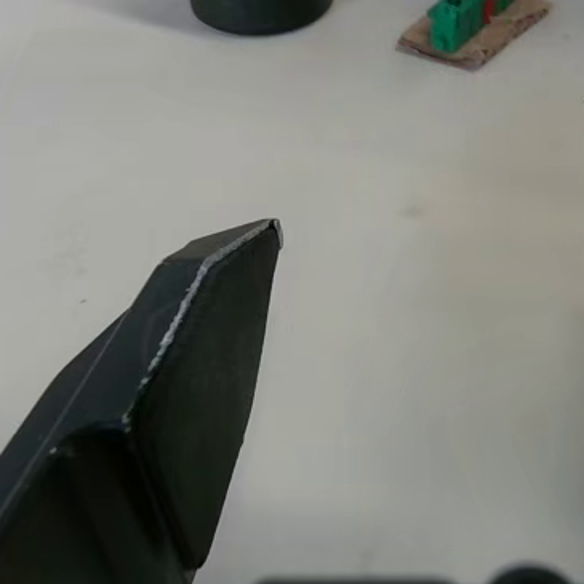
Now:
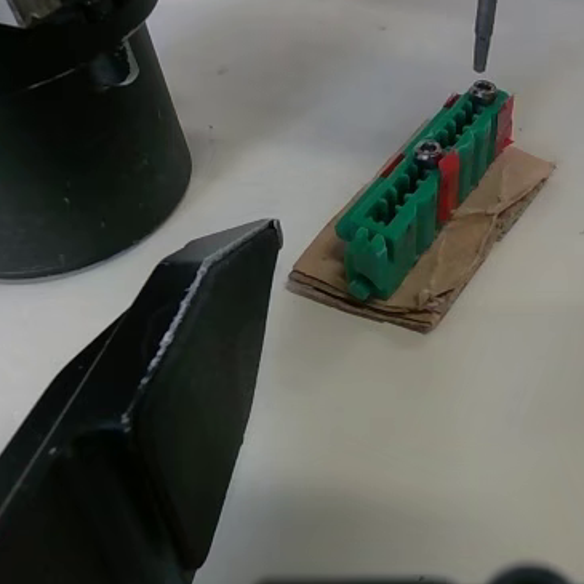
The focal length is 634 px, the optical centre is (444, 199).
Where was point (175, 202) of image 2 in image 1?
[325, 8]
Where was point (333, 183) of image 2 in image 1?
[419, 6]
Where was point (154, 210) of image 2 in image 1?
[318, 7]
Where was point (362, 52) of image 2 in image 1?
out of view
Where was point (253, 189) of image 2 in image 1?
[371, 6]
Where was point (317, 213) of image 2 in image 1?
[410, 19]
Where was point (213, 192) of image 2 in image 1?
[347, 6]
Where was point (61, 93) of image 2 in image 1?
out of view
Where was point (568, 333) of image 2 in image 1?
[550, 77]
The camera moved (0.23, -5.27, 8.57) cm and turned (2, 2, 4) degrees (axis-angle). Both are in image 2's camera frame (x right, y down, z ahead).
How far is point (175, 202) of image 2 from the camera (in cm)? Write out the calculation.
Same point in image 1: (325, 8)
Lens distortion: small
With the camera's turn undone = (325, 8) rotated by (-2, -2, -4) degrees = (291, 40)
Disparity in y = 40 − 202 = -162 px
Pixels from centre = 40 − 199 = -159 px
Depth = (focal length × move down − pixels from centre × move ahead) ÷ disparity = (634 × (-5.27) − (-159) × 8.57) ÷ (-162) = (-3341.18 − (-1362.63)) ÷ (-162) = -1978.55 ÷ (-162) = 12.2 cm
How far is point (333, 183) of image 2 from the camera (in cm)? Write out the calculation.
Same point in image 1: (419, 6)
Lens distortion: small
With the camera's turn undone = (419, 6) rotated by (-2, -2, -4) degrees = (385, 32)
Disparity in y = 32 − 183 = -151 px
Pixels from centre = 32 − 199 = -167 px
Depth = (focal length × move down − pixels from centre × move ahead) ÷ disparity = (634 × (-5.27) − (-167) × 8.57) ÷ (-151) = (-3341.18 − (-1431.19)) ÷ (-151) = -1909.99 ÷ (-151) = 12.6 cm
